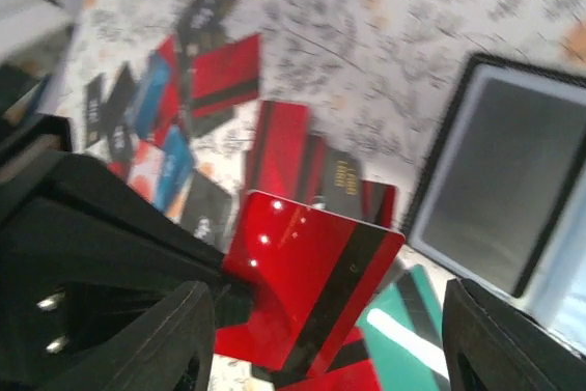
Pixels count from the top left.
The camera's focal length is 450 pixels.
- If a finger tracing straight across the picture must touch the red card at [311, 256] before the blue card at [177, 152], does it start from the right or left?
- Right.
- Suppose a leash fixed at the camera lets a toy go as far as the blue card at [177, 152] at most. Could the toy get to the red card at [311, 256]?
- Yes.
- If the gripper were directly over the red card at [311, 256] but should be over the blue card at [177, 152], which way should it shift to correct the error, right or left?
- Left.
- Suppose the red card at [311, 256] and the blue card at [177, 152] traded spots. Would the red card at [311, 256] then be nearer the camera than the blue card at [177, 152]?
- No.
